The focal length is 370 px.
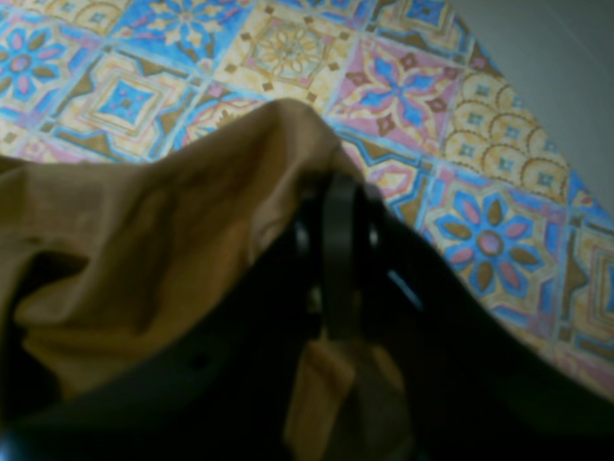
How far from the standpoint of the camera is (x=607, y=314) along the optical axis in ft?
0.663

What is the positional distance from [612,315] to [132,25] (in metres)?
0.396

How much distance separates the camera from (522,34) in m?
0.290

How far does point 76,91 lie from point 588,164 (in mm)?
370

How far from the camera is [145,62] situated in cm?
28.7

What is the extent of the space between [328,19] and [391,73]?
74 millimetres

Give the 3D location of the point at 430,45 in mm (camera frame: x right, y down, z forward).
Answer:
(100, -150, 287)

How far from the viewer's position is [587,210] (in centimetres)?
22.8

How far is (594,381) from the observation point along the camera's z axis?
188mm

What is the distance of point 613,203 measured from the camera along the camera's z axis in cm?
23.0

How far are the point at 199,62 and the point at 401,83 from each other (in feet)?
0.503

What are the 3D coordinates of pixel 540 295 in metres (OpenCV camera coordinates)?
(0.143, 0.040, 0.209)

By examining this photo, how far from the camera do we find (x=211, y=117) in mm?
266

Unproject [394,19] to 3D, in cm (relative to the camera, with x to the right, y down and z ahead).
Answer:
(7.3, -17.5, 29.8)

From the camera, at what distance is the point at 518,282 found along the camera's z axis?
0.697 feet

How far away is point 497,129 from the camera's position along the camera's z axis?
0.836 feet

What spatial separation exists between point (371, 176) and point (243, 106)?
0.105 metres

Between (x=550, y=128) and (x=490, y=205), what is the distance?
8.6 cm
